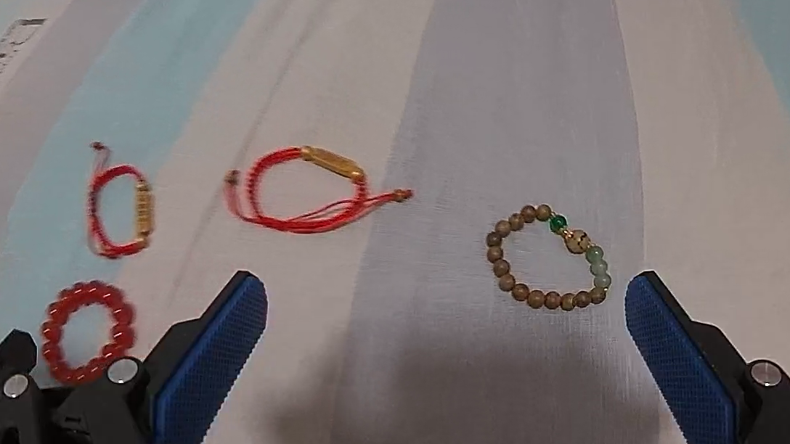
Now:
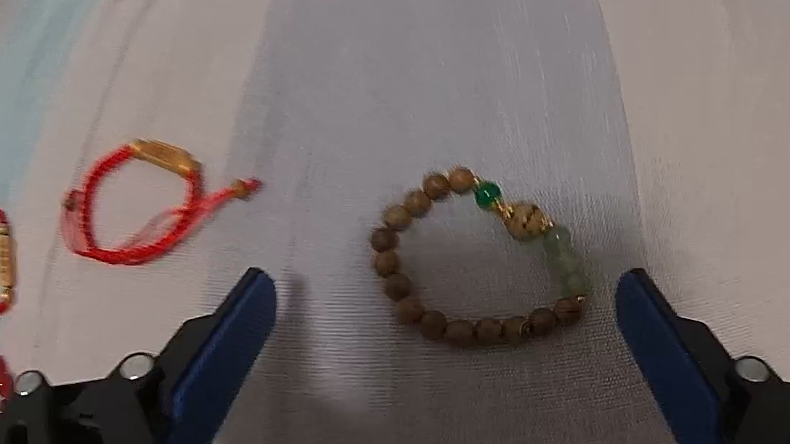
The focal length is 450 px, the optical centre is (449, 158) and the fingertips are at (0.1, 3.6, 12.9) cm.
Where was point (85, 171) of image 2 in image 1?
[250, 158]
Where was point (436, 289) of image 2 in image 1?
[524, 272]
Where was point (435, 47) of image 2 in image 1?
[531, 127]
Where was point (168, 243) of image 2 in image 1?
[337, 222]
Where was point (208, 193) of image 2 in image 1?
[370, 193]
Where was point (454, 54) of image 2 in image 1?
[542, 134]
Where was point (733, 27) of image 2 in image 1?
[722, 138]
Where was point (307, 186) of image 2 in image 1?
[444, 200]
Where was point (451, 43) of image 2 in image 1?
[541, 127]
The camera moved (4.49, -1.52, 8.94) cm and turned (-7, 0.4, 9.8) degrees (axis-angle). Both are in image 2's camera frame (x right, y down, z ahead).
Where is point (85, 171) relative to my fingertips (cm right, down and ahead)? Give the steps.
Match in image 1: (250, 158)
Lens distortion: too large to triangulate
Estimated depth ~ 15.4 cm
Right of the camera ~ -16.5 cm
Down from the camera ~ 0.6 cm
Offset = (right, down, depth) - fingertips = (-16.5, 0.6, 15.4) - (0.1, 3.6, 12.9) = (-16.6, -3.0, 2.5) cm
Between the fingers? no
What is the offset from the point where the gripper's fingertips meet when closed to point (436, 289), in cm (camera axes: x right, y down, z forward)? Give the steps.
Match in image 1: (524, 272)
Lens distortion: small
With the camera's turn undone = (524, 272) rotated by (7, -0.4, -9.8) degrees = (533, 201)
Shift in x = 533 - 436 = 97 px
Pixels from centre = 533 - 449 = 84 px
Depth = (focal length * move right - pixels from centre * move ahead) / shift = (450 * 4.49 - 84 * 8.94) / 97 = (2020.5 - 750.96) / 97 = 1269.54 / 97 = 13.1 cm
Right of the camera = (x - centre x) * depth / focal length = (436 - 449) * 13.1 / 450 = -0.4 cm
Down from the camera = (y - centre y) * depth / focal length = (289 - 158) * 13.1 / 450 = 3.8 cm
Offset = (right, down, depth) - fingertips = (-0.4, 3.8, 13.1) - (0.1, 3.6, 12.9) = (-0.5, 0.2, 0.2) cm
Between the fingers? yes
